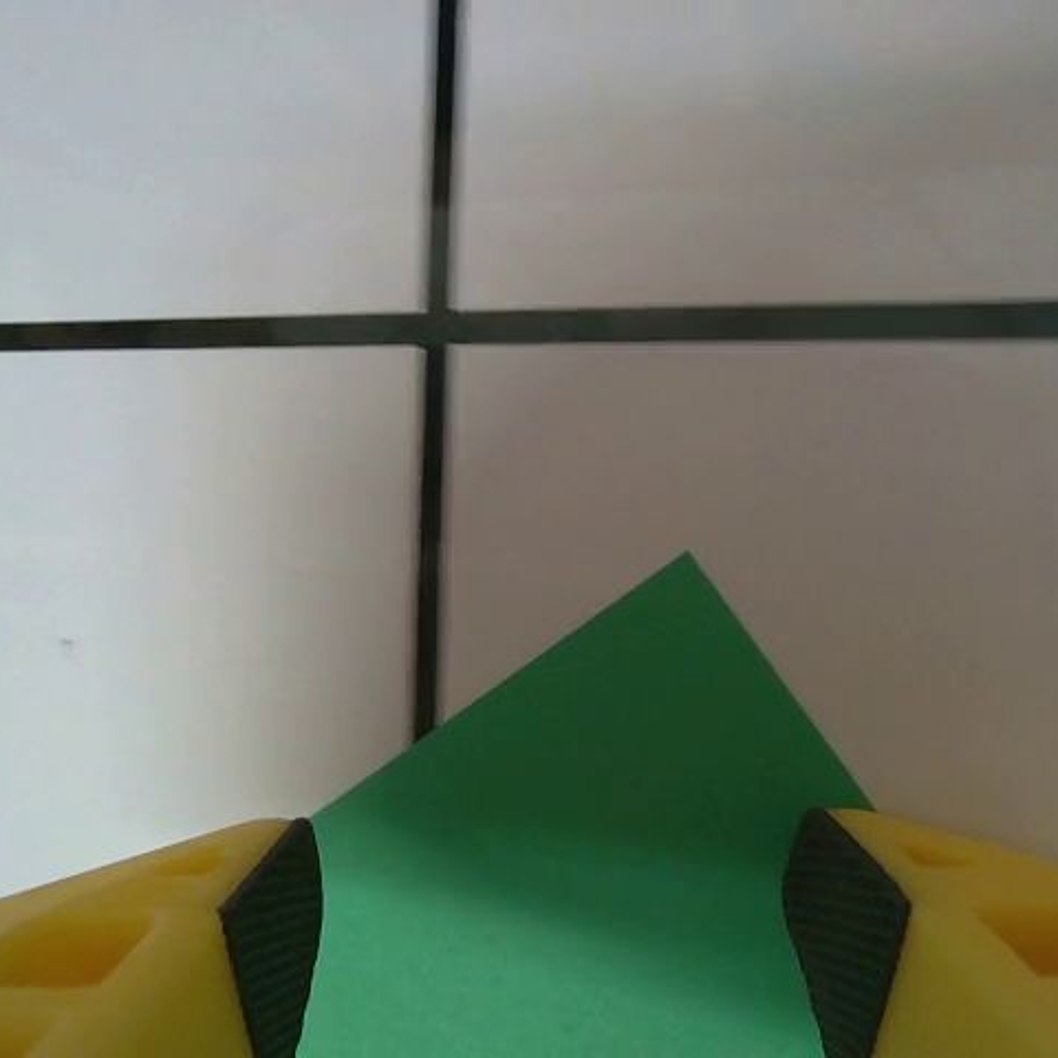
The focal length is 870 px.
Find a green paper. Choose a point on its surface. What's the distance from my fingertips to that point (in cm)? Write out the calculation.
Where the fingertips would meet: at (560, 859), depth ≈ 9.3 cm
Green paper: at (554, 882), depth ≈ 10.2 cm
Ahead = object depth − fingertip depth = 10.2 − 9.3 = 0.9 cm
Right of the fingertips ≈ -0.1 cm
Down from the fingertips ≈ 0.6 cm
Distance = √(ahead² + right² + down²) = √(0.9² + (-0.1)² + 0.6²) = 1.1 cm
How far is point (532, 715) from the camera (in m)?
0.102
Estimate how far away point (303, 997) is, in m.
0.089
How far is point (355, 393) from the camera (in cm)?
10.6
